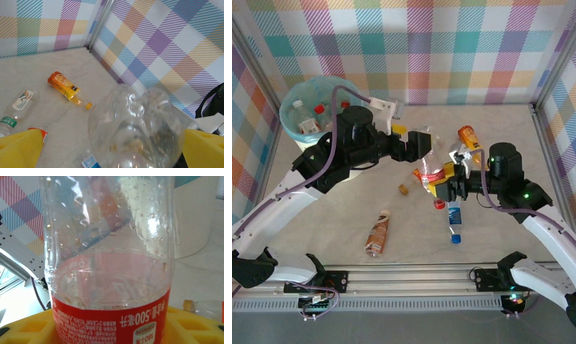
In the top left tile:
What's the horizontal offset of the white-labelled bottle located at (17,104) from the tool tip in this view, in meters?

Close to 0.281 m to the left.

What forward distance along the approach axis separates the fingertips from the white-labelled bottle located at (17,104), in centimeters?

27.6 cm along the approach axis.

